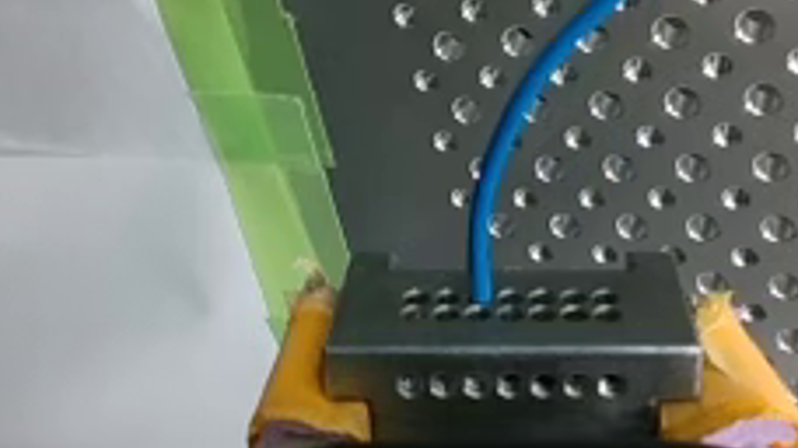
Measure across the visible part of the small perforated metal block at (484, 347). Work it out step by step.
True size ≈ 4.0 cm
Opposite edges: (326, 350), (697, 345)
Size in the image = √((697 - 326)² + (350 - 345)²) = 371 px
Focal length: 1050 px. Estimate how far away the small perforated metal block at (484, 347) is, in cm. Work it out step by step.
Depth = focal length · true size / size in the image = 1050 · 4.0 / 371 = 11.3 cm
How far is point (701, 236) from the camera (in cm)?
29.3
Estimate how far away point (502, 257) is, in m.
0.321
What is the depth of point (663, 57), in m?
0.262
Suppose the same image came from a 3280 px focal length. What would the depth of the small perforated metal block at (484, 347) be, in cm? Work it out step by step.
Depth = focal length · true size / size in the image = 3280 · 4.0 / 371 = 35.4 cm
